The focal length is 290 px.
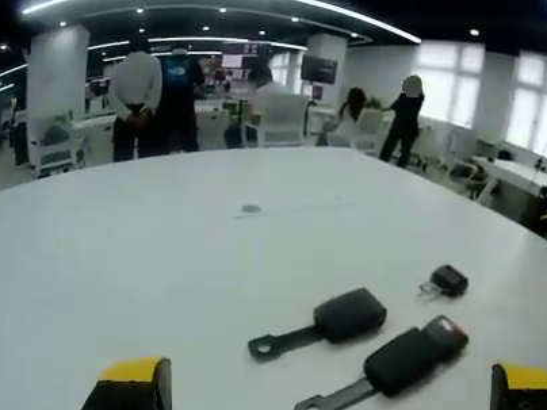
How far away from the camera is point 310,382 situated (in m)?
0.231

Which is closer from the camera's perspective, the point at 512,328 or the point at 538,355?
the point at 538,355

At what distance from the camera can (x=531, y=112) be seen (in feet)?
9.293

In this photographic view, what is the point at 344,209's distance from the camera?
627 mm

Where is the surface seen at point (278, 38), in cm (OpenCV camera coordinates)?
(-5.3, -391.7, 594.8)

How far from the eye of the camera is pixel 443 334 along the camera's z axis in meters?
0.247

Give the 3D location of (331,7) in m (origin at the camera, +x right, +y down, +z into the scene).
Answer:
(0.824, -3.528, 4.129)

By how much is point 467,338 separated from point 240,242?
1.188 feet

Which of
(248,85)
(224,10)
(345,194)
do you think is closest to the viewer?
(345,194)

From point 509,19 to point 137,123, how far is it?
4902 millimetres

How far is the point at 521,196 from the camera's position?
1.754m

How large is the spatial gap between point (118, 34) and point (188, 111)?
382.3 centimetres

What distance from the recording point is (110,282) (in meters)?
0.350

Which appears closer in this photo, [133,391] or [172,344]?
[133,391]

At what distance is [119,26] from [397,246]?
629.5cm

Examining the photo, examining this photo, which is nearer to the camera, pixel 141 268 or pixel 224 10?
pixel 141 268

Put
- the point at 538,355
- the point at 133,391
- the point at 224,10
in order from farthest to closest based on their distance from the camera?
the point at 224,10 → the point at 538,355 → the point at 133,391

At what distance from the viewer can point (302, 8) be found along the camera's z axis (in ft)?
14.991

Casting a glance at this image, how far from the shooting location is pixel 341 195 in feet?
2.317

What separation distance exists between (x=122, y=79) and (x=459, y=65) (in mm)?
5150

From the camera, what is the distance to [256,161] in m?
0.969

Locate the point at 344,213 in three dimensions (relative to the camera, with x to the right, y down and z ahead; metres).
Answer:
(0.152, 0.017, 0.602)

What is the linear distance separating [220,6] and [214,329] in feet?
18.635
